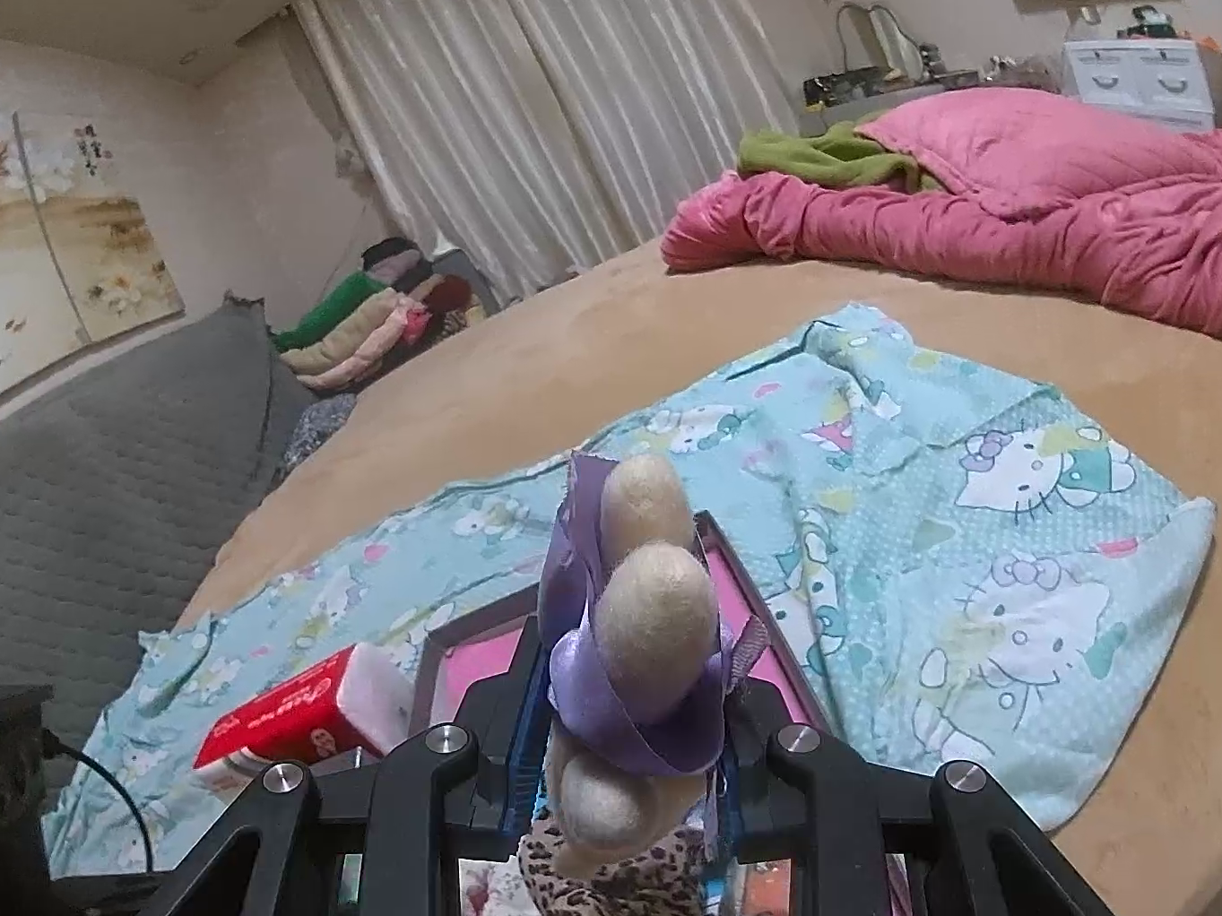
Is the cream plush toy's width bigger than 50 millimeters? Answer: No.
